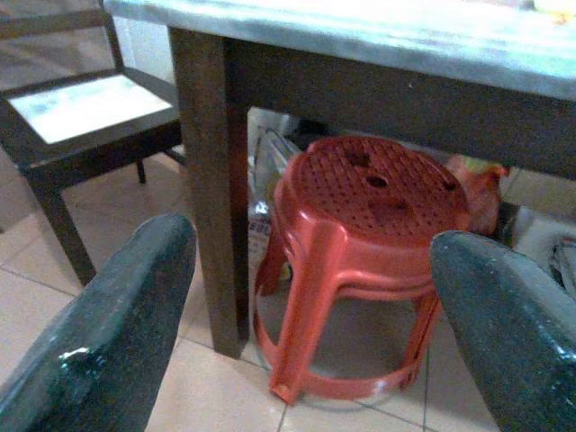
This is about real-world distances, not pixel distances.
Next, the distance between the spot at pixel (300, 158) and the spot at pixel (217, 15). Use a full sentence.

A string stretched from the spot at pixel (300, 158) to the spot at pixel (217, 15) would measure 13.2 inches.

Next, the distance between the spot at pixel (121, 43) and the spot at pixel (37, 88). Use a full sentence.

A string stretched from the spot at pixel (121, 43) to the spot at pixel (37, 88) would measure 18.5 inches.

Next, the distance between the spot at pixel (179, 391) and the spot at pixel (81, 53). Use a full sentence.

A string stretched from the spot at pixel (179, 391) to the spot at pixel (81, 53) would measure 39.8 inches.

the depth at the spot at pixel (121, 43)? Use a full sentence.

The z-distance from the camera to the spot at pixel (121, 43) is 47.9 inches.

